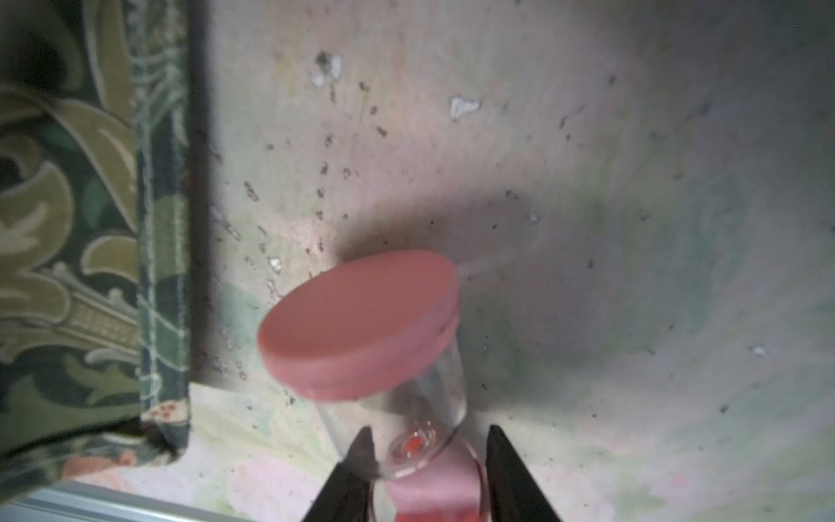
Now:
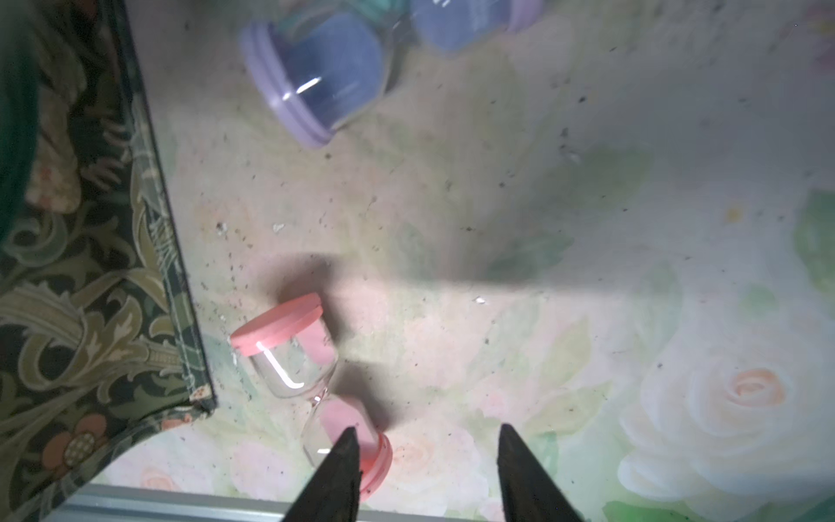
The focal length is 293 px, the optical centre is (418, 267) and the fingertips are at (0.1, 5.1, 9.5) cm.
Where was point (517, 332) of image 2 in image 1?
[777, 408]
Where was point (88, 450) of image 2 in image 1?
out of view
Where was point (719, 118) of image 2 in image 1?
out of view
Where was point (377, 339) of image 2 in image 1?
[553, 368]
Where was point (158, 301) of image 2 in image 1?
[118, 197]
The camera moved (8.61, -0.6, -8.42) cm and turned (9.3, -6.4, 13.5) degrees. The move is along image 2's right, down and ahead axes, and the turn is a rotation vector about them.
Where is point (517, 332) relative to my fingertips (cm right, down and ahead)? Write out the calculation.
Same point in image 1: (777, 408)
Lens distortion: small
With the camera's turn undone = (777, 408) rotated by (-9.3, 6.4, -13.5) degrees = (947, 384)
Shift in x = 947 − 517 = 430 px
Pixels from centre = 947 − 418 = 529 px
Depth = (focal length × move right − pixels from centre × move ahead) / shift = (293 × 8.61 − 529 × (-8.42)) / 430 = (2522.73 − (-4454.18)) / 430 = 6976.91 / 430 = 16.2 cm
Right of the camera ≈ 5.5 cm
Down from the camera ≈ 3.4 cm
From the fingertips = (right, down, depth) − fingertips = (5.5, 3.4, 16.2) − (0.1, 5.1, 9.5) = (5.4, -1.7, 6.7) cm
Between the fingers? no
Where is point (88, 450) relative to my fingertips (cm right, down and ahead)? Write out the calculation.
Same point in image 1: out of view, so can't triangulate
Depth by eye ≈ 13.9 cm
Right of the camera ≈ -15.7 cm
Down from the camera ≈ 8.1 cm
From the fingertips = (right, down, depth) − fingertips = (-15.7, 8.1, 13.9) − (0.1, 5.1, 9.5) = (-15.8, 3.0, 4.4) cm
Between the fingers? no
